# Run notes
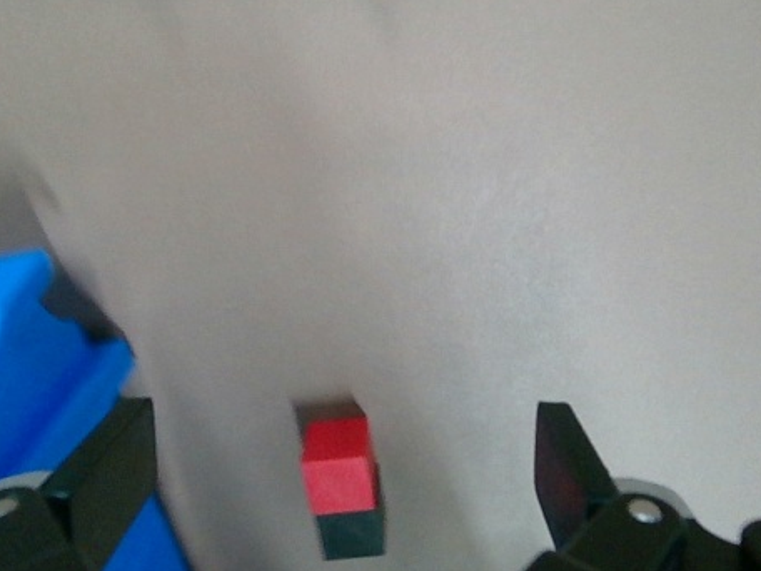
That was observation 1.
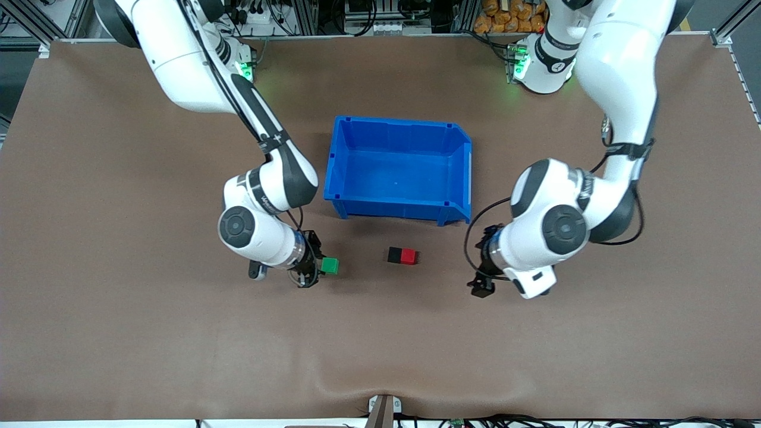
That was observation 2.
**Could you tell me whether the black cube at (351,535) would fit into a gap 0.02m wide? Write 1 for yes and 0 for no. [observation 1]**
0

